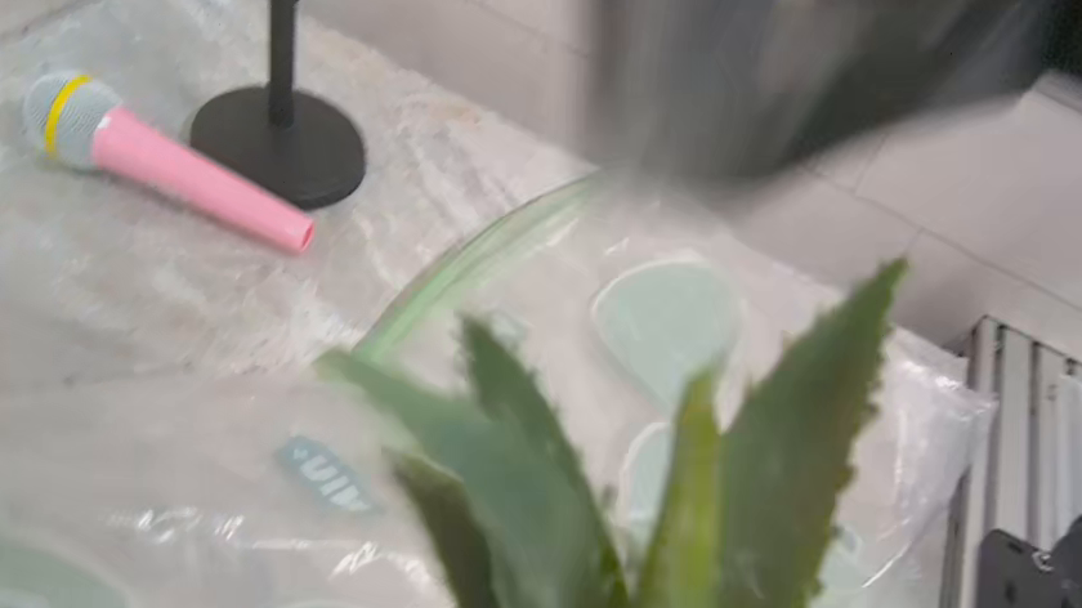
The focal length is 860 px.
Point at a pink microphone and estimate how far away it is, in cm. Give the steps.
Position in the image: (83, 128)
Edges: (30, 92), (280, 248)
Size in the image = √((280 - 30)² + (248 - 92)²) = 295 px
Physical size ≈ 16.8 cm
Depth = focal length · physical size / size in the image = 860 · 16.8 / 295 = 49.0 cm
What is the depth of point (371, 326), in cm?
52.1
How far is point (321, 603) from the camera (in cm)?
40.6
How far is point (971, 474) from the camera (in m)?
0.574
